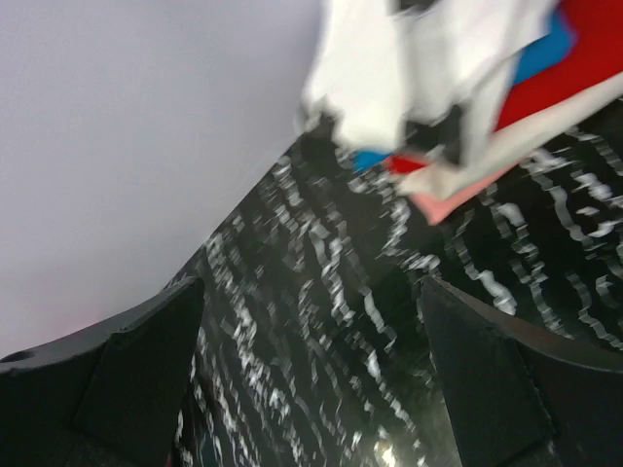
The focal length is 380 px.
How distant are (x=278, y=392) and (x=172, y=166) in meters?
0.373

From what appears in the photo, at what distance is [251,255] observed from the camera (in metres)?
0.650

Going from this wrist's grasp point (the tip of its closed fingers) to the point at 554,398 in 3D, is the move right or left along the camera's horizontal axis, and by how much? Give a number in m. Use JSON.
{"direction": "right", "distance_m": 0.044}

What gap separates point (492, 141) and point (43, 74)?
43.3 cm

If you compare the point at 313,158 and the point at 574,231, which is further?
the point at 313,158

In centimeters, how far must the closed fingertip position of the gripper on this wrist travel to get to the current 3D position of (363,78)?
26.6

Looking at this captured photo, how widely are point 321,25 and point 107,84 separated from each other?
0.817ft

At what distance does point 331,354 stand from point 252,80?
14.77 inches

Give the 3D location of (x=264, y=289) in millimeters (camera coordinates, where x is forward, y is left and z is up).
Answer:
(623, 83, -84)

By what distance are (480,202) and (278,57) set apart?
0.292 meters

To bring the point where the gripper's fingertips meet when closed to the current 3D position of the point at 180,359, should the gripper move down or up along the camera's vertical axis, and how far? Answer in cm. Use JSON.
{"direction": "down", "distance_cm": 2.0}

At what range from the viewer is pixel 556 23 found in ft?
0.948

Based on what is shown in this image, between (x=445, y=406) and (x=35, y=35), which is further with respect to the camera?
(x=445, y=406)

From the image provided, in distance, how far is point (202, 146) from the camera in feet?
1.752

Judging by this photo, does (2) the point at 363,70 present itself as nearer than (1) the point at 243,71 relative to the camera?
Yes

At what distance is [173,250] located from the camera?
0.734 metres

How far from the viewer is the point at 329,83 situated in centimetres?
40.0

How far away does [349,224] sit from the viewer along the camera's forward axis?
1.716ft

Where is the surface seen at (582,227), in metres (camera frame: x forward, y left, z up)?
(0.350, -0.248, 0.010)

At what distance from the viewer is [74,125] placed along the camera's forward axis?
42.3cm

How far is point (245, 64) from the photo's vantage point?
0.451 m

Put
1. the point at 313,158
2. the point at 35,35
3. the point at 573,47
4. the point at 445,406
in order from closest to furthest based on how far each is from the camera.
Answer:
the point at 573,47, the point at 35,35, the point at 445,406, the point at 313,158

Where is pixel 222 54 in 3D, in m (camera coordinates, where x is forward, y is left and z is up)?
(0.427, 0.105, 0.206)

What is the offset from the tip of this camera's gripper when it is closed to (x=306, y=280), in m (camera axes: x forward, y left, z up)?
(0.418, 0.012, -0.044)

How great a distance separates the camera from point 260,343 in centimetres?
61.9

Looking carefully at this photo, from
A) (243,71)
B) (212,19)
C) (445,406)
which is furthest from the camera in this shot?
(243,71)

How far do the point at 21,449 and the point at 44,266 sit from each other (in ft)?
2.215
